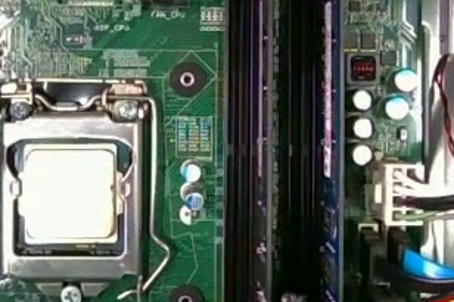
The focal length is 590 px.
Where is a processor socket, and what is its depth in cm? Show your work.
Location: (68, 193)
Edges: (70, 145), (70, 243)
Span in pixels = 243 − 145 = 98 px
True span ≈ 3.3 cm
Distance = focal length × true span / span in pixels = 590 × 3.3 / 98 = 19.9 cm
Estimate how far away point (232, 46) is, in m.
0.20
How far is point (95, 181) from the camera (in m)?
0.19
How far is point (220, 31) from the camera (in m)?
0.20
